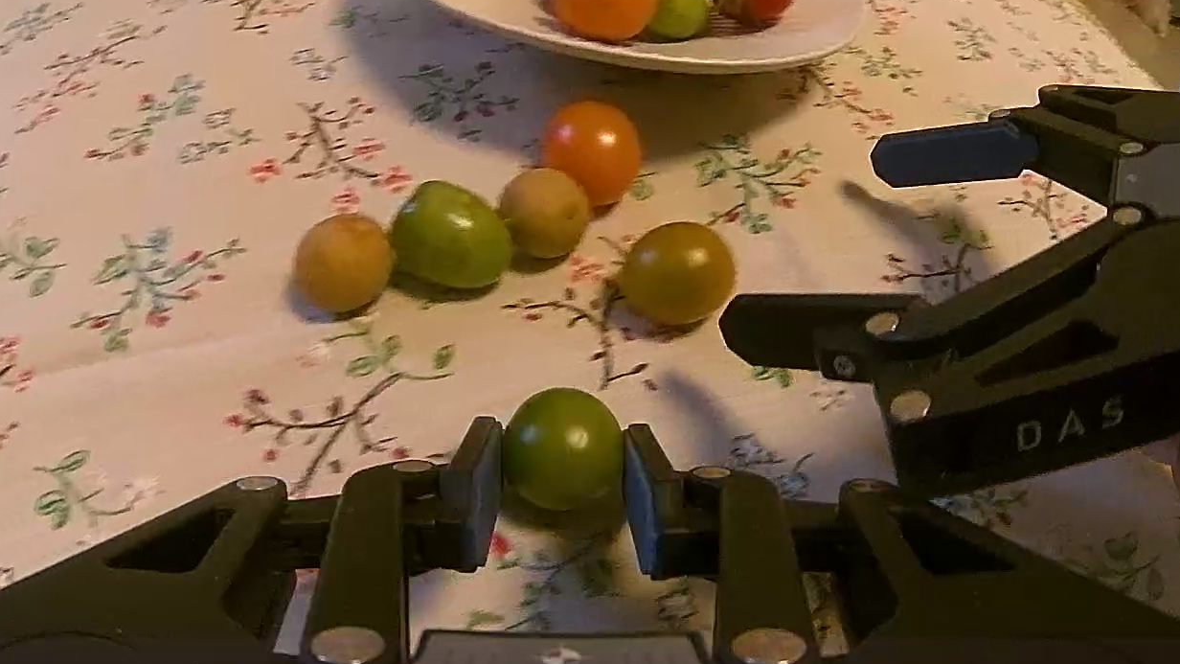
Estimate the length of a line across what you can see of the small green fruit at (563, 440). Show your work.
Actual size ≈ 2.7 cm
Edge pixels: (563, 387), (563, 514)
Apparent size = 514 − 387 = 127 px
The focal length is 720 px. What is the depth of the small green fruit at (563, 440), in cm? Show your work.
Depth = focal length × actual size ÷ apparent size = 720 × 2.7 ÷ 127 = 15.3 cm
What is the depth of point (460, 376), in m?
0.183
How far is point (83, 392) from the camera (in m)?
0.163
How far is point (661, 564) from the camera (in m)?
0.100
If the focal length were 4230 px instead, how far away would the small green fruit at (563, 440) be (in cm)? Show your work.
Depth = focal length × actual size ÷ apparent size = 4230 × 2.7 ÷ 127 = 89.9 cm
